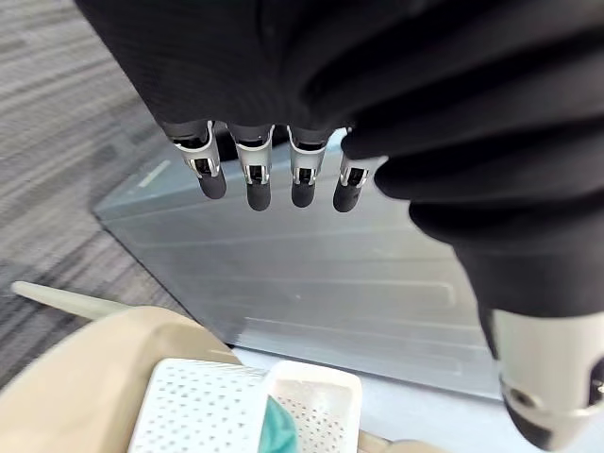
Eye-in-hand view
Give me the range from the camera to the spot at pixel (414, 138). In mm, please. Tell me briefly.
Estimated at 59 mm.

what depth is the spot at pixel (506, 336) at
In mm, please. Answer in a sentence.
The spot at pixel (506, 336) sits about 82 mm away.

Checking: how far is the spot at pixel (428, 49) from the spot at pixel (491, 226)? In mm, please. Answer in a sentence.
It's about 34 mm.

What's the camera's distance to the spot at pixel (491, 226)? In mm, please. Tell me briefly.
Close to 56 mm.

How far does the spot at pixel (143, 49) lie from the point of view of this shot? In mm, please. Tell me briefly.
About 66 mm from the camera.

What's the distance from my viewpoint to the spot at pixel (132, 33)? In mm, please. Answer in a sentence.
I'd say 62 mm.

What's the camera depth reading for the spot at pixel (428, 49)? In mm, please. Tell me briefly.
About 49 mm from the camera.

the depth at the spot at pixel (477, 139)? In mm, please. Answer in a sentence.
The depth is 52 mm.

